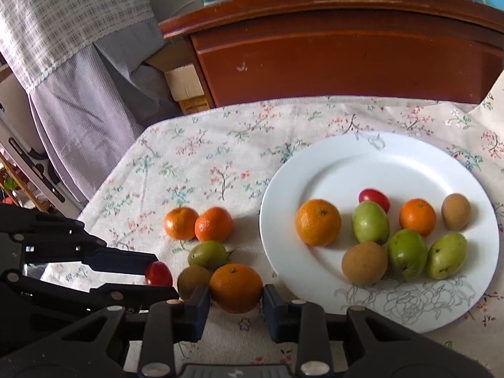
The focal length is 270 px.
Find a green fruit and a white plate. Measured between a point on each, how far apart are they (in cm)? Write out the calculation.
Green fruit: at (207, 255), depth ≈ 20.1 cm
White plate: at (366, 164), depth ≈ 23.2 cm
Gap in the image plane ≈ 16.7 cm
Depth gap = 23.2 − 20.1 = 3.1 cm
Total distance = √(gap in the image plane² + depth gap²) = √(16.7² + 3.1²) = 17.0 cm
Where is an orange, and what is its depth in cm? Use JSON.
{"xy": [236, 288], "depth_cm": 13.6}
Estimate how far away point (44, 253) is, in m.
0.149
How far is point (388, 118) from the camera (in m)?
0.275
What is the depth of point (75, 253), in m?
0.166
